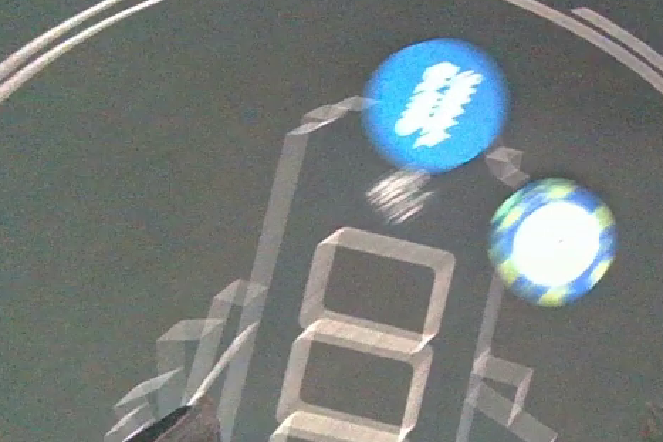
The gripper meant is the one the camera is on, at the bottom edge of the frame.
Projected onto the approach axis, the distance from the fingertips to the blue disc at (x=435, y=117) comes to 138 mm.
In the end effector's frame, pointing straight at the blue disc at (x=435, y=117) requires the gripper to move up.
